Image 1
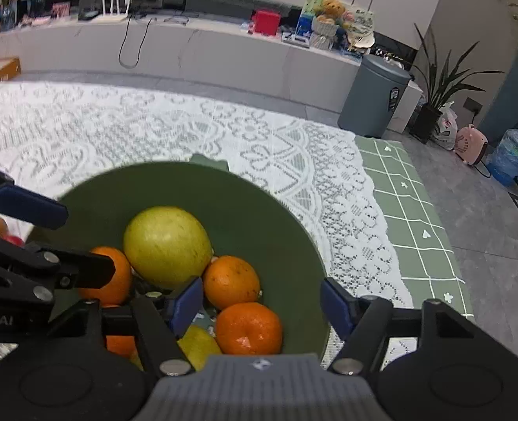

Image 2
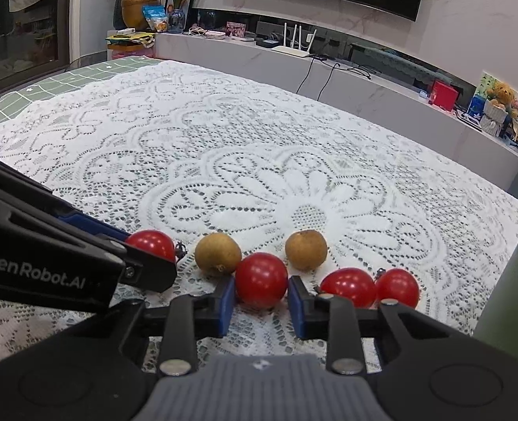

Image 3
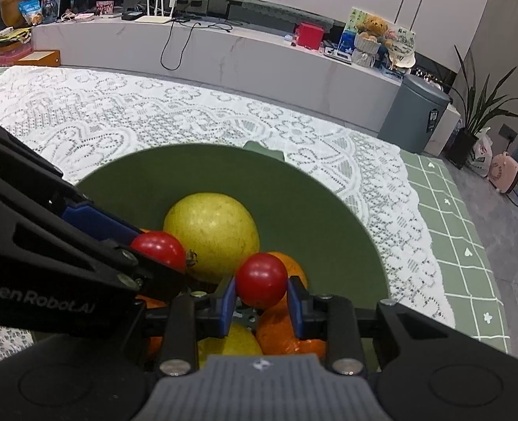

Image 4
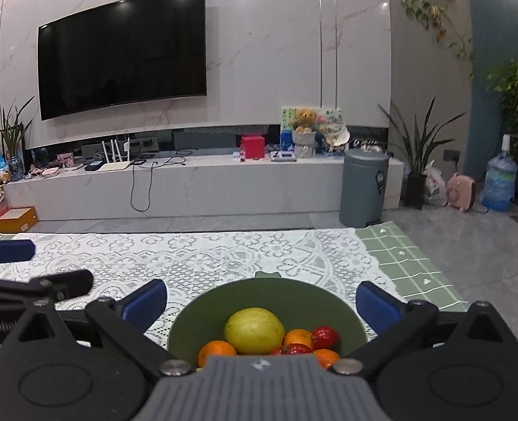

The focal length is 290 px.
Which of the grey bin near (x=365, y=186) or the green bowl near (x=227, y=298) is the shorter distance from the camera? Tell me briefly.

That would be the green bowl.

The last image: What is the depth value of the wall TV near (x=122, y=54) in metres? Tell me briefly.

1.480 meters.

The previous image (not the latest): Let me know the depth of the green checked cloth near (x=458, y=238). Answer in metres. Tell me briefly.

0.328 meters or so.

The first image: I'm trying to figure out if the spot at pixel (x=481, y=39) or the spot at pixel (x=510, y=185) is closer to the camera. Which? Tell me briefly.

Looks like the spot at pixel (x=481, y=39).

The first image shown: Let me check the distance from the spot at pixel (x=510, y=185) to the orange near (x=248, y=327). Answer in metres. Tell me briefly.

I get 2.406 meters.

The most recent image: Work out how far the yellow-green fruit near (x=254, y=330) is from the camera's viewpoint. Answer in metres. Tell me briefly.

The yellow-green fruit near (x=254, y=330) sits about 0.304 meters away.

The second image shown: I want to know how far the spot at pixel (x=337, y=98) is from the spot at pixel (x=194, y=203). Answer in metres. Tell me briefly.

Best guess: 1.396 meters.

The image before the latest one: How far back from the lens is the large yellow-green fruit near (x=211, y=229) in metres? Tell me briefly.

Roughly 0.184 meters.

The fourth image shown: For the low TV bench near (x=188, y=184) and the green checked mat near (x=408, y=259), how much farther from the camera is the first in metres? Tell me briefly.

Roughly 1.130 meters.

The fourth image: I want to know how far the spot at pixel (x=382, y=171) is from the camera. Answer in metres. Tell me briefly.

Estimated at 1.425 meters.

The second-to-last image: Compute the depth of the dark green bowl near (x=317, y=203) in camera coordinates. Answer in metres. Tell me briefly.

0.202 meters.

